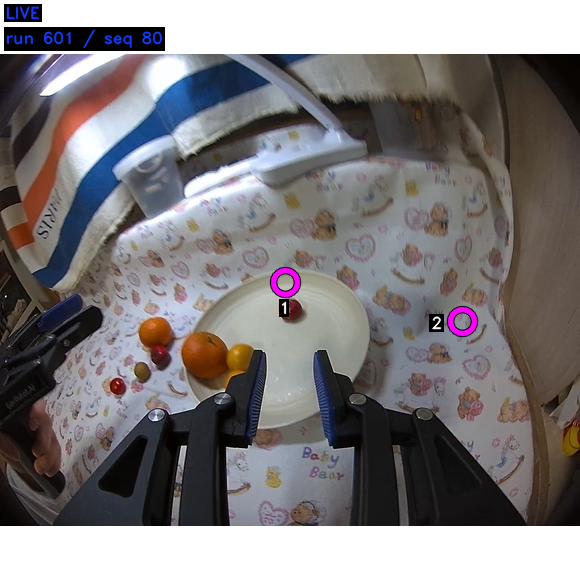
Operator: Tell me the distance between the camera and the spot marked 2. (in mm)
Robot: 214 mm.
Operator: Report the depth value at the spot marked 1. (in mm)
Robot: 280 mm.
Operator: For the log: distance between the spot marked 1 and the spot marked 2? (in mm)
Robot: 234 mm.
